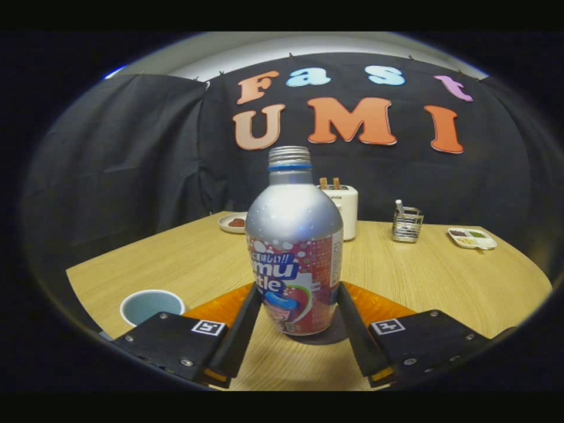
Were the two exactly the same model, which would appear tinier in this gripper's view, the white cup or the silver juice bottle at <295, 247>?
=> The white cup.
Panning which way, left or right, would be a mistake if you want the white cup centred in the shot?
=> Right.
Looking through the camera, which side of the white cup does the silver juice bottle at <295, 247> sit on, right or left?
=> Right.
